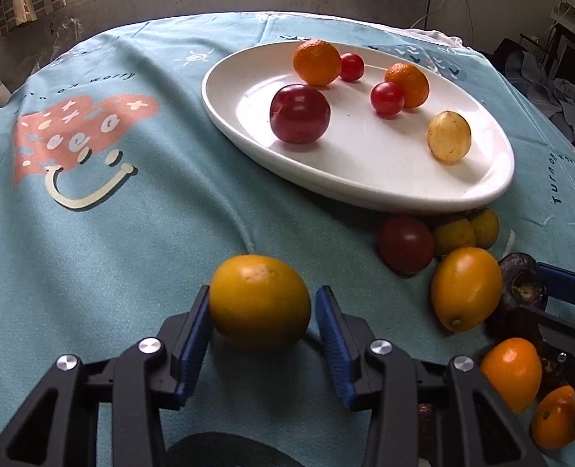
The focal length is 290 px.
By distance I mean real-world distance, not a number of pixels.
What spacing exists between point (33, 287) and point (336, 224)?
0.554ft

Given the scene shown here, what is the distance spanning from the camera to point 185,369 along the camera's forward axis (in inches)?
2.77

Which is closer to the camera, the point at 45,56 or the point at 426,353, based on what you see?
the point at 426,353

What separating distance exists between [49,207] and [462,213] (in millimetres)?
252

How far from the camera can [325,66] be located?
8.90 inches

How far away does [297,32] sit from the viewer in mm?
386

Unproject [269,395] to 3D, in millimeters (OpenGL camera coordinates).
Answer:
(-6, -65, -102)

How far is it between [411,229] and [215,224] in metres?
0.097

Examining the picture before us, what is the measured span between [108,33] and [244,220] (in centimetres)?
54.9

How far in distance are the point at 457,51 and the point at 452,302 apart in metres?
0.577

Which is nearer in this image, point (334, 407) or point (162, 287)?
point (334, 407)

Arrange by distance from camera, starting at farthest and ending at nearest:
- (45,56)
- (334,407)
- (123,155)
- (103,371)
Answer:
(45,56)
(123,155)
(334,407)
(103,371)

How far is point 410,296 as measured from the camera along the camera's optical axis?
0.132 m

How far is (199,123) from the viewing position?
18.2cm

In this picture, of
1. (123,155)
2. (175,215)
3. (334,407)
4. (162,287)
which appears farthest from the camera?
(123,155)

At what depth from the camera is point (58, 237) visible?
125mm

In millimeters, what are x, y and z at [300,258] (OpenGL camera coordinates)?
(6, -12, -137)

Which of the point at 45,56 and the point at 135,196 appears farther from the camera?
the point at 45,56

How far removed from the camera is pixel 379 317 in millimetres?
125

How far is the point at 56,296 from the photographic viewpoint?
107 mm

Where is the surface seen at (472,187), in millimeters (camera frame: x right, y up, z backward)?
(130, 30, -169)

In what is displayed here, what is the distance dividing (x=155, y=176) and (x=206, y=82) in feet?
0.265

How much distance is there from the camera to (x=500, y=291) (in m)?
0.108
